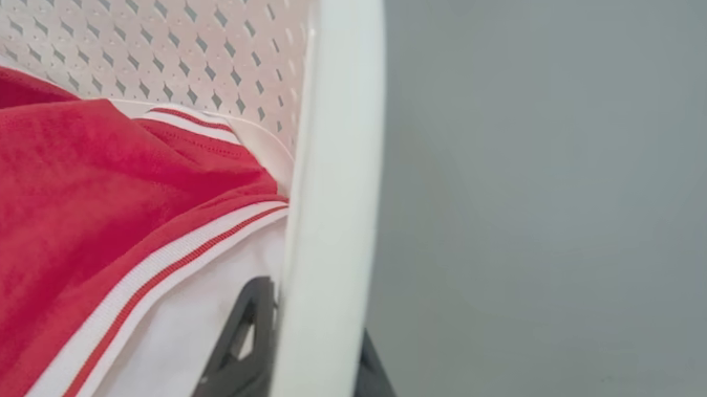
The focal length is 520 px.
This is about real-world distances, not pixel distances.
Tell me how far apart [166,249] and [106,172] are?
0.112ft

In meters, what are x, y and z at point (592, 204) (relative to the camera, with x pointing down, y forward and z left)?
(0.003, 0.235, -0.100)

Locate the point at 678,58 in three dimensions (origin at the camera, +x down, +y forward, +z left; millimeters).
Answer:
(-63, 263, -147)

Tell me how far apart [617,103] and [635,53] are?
2.9 centimetres

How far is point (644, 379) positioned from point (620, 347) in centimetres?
1.4

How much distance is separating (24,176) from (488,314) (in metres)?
0.170

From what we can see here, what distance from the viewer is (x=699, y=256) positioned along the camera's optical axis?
0.224 metres

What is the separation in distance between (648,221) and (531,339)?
7.2 centimetres

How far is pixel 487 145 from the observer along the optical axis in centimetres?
24.0

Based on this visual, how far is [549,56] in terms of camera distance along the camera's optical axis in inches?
10.30

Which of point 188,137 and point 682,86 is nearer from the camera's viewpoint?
point 188,137

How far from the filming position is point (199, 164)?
16.0 centimetres

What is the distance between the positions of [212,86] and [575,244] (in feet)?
0.525

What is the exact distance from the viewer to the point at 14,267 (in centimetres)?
12.2

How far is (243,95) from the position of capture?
18.5 centimetres

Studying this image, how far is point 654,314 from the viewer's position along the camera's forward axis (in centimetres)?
21.5

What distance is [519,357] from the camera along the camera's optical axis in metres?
0.207

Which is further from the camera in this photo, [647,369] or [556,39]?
[556,39]

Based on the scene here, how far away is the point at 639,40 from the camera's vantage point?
0.267 metres

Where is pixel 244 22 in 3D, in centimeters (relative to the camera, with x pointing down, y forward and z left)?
(-5.7, 17.1, 3.6)

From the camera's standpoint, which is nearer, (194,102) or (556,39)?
(194,102)
